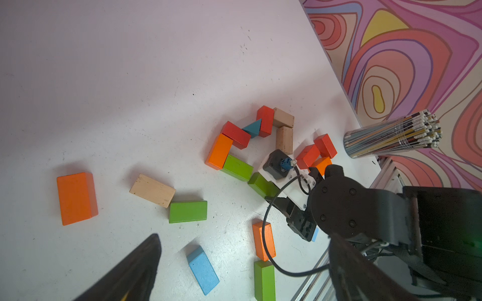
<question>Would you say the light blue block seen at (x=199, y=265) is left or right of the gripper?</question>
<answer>Left.</answer>
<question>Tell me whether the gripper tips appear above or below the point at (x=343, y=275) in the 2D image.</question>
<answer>Above.</answer>
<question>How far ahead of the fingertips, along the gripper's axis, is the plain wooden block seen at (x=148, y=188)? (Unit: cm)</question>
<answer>14.2 centimetres.</answer>
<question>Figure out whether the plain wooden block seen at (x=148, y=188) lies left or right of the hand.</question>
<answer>Left.</answer>
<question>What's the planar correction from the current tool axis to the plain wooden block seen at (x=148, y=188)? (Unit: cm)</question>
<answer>Left 14.4 centimetres; down 8.1 centimetres.</answer>
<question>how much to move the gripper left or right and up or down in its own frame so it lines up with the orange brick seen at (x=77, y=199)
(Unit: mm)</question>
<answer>Left 218 millimetres; down 70 millimetres.</answer>
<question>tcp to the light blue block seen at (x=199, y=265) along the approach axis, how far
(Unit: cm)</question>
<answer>10.0 centimetres.</answer>
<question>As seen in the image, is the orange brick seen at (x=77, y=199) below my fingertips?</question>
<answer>No.</answer>
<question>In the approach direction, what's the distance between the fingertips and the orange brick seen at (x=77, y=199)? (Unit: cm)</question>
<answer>10.8 centimetres.</answer>
